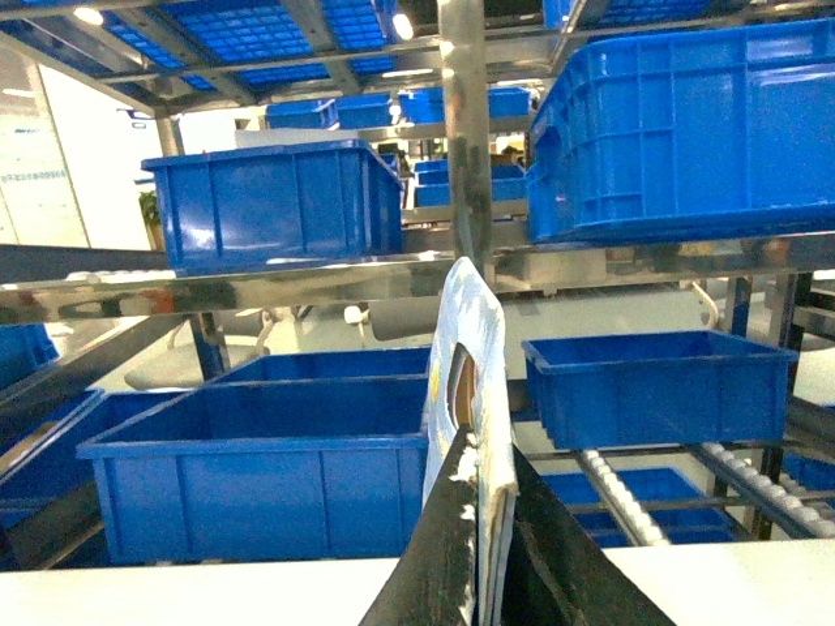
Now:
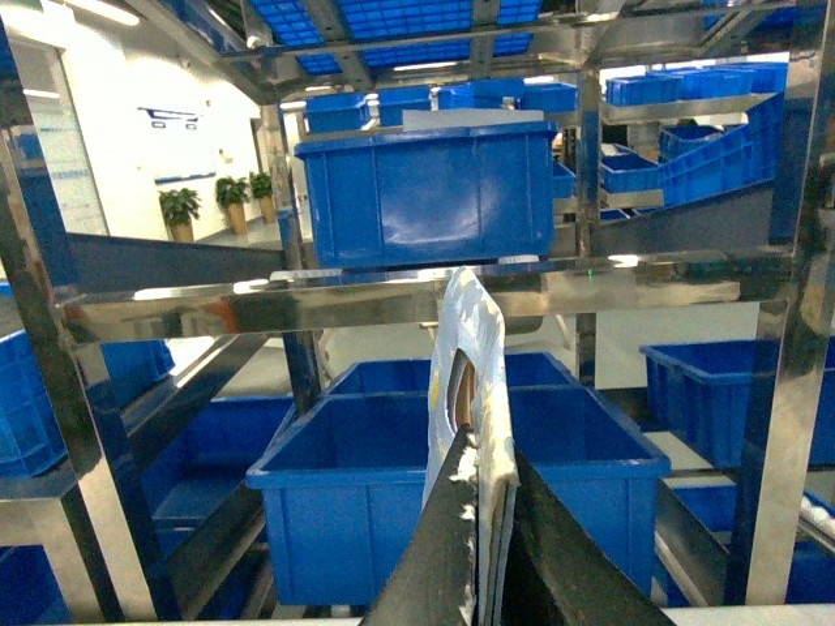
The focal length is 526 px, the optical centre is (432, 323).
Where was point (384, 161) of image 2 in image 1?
[217, 175]
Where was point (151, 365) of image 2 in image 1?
[29, 354]
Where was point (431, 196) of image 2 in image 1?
[259, 205]
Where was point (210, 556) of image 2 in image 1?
[72, 523]
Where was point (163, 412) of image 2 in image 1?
[25, 396]
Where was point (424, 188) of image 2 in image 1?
[253, 199]
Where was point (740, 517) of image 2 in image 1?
hidden
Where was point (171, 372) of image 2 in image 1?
[51, 362]
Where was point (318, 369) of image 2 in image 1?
[224, 362]
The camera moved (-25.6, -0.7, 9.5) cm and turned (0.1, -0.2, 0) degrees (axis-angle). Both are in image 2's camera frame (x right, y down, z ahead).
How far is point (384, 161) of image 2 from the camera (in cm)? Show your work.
Match in image 1: (217, 175)
Lens distortion: small
With the camera's turn undone = (217, 175) rotated by (-0.1, 0.2, 0) degrees = (219, 176)
Disparity in x = 219 - 384 = -165 px
Pixels from centre = 219 - 432 = -213 px
Depth = (focal length * move right - pixels from centre * move ahead) / disparity = (526 * (-25.6) - (-213) * 9.5) / (-165) = (-13465.6 - (-2023.5)) / (-165) = -11442.1 / (-165) = 69.3 cm
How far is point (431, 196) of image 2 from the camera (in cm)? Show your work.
Match in image 1: (259, 205)
Lens distortion: small
With the camera's turn undone = (259, 205) rotated by (-0.1, 0.2, 0) degrees = (261, 206)
Disparity in x = 261 - 431 = -170 px
Pixels from centre = 261 - 432 = -171 px
Depth = (focal length * move right - pixels from centre * move ahead) / disparity = (526 * (-25.6) - (-171) * 9.5) / (-170) = (-13465.6 - (-1624.5)) / (-170) = -11841.1 / (-170) = 69.7 cm
